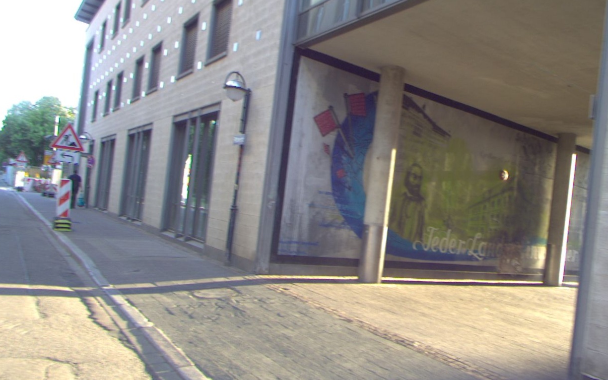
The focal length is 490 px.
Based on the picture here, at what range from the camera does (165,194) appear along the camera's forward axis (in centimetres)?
1493

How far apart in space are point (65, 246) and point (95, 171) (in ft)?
49.7

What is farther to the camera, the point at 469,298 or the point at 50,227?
the point at 50,227

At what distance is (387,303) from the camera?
25.2 feet

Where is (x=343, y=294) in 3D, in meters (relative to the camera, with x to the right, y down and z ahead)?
(0.67, 1.69, 8.07)

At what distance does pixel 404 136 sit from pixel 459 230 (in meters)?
2.84

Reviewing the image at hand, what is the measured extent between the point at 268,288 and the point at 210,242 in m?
3.60

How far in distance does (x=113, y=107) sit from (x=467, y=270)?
17827 millimetres

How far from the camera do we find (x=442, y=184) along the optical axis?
454 inches

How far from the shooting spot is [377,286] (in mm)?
9340

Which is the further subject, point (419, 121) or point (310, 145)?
point (419, 121)

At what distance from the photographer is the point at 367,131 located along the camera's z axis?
10.3 metres

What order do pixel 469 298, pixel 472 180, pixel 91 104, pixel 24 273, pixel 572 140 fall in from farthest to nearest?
1. pixel 91 104
2. pixel 572 140
3. pixel 472 180
4. pixel 469 298
5. pixel 24 273

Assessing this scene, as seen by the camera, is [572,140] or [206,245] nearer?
[206,245]

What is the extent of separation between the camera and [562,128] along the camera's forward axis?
12621mm

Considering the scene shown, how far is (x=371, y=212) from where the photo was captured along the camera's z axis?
9657 mm

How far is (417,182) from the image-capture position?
11.1 m

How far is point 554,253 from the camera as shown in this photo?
42.5 ft

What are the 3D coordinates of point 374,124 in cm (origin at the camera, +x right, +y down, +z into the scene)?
(153, -133, 1039)

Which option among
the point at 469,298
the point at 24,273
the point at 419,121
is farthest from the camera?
the point at 419,121

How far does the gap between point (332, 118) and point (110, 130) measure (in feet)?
53.7

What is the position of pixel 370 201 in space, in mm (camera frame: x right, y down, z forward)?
(1343, 220, 9714)

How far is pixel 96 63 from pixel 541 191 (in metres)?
25.0
